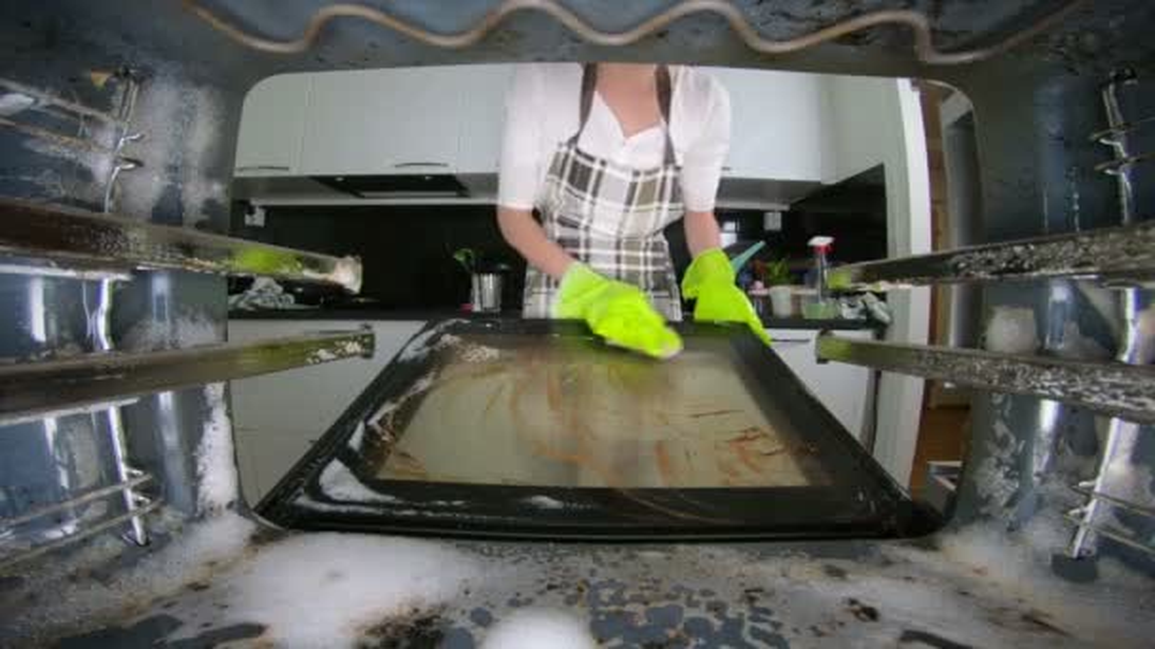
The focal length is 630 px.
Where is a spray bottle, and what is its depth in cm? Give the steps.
Position in the image: (821, 278)
Edge pixels: (819, 236), (821, 315)
Size in pixels = √((821 − 819)² + (315 − 236)²) = 79 px
True size ≈ 23.3 cm
Depth = focal length × true size ÷ size in pixels = 630 × 23.3 ÷ 79 = 185.8 cm
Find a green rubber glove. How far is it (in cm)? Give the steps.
Position in the image: (616, 312)
Edge pixels: (563, 281), (681, 350)
Size in pixels = √((681 − 563)² + (350 − 281)²) = 137 px
True size ≈ 20.6 cm
Depth = focal length × true size ÷ size in pixels = 630 × 20.6 ÷ 137 = 94.7 cm
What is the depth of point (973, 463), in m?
0.62
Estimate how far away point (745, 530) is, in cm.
59.2
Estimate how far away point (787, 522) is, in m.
0.60
